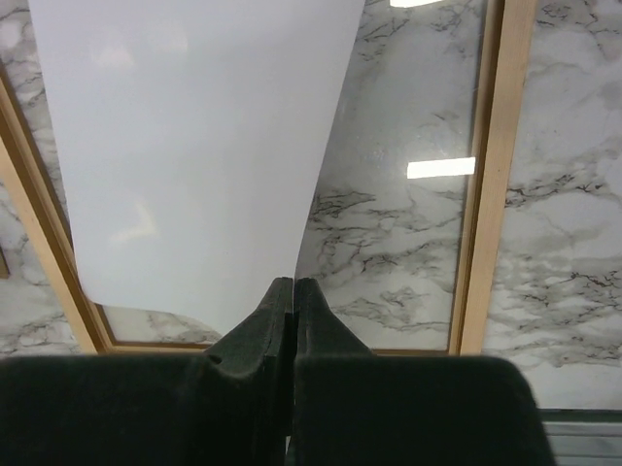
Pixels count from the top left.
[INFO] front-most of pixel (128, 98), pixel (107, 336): Pixel (128, 98).
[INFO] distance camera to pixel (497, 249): 24.4 cm.
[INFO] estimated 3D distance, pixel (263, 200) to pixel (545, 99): 18.3 cm.
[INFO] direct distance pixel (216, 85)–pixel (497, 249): 20.4 cm.
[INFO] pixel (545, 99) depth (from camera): 21.8 cm.
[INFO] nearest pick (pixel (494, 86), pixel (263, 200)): Pixel (494, 86).
